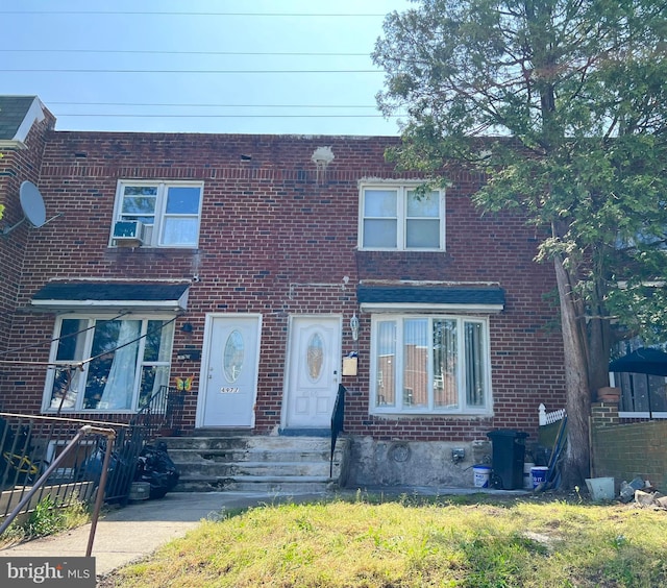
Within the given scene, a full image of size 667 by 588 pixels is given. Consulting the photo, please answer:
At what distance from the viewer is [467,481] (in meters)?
10.2

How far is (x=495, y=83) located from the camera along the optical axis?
30.9ft

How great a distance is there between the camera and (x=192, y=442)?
391 inches

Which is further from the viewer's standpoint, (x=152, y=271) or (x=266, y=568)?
(x=152, y=271)

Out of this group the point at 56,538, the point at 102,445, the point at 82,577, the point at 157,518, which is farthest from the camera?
the point at 102,445

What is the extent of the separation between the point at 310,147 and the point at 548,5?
5.26 meters

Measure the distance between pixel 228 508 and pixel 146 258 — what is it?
638cm

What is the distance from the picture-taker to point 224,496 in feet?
27.5

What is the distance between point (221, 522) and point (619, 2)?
8.20 m

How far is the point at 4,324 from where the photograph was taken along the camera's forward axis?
11.3 metres

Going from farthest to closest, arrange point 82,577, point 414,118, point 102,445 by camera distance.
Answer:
point 414,118 → point 102,445 → point 82,577

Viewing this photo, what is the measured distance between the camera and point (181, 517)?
6.58m

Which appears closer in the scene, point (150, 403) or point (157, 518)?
point (157, 518)

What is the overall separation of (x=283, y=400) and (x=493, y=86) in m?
6.48

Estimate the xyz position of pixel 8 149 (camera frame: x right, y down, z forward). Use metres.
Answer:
(-6.39, -2.84, 11.68)

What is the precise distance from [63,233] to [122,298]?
2187mm

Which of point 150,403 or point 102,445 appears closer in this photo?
point 102,445

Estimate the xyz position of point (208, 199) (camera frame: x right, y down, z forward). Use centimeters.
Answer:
(-255, -193, 1213)

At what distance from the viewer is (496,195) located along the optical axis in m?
8.98

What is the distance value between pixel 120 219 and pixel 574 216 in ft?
28.4

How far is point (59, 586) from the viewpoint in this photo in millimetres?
3688

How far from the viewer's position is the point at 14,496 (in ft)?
19.0

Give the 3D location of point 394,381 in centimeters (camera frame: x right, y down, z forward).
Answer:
(112, 160, 1094)
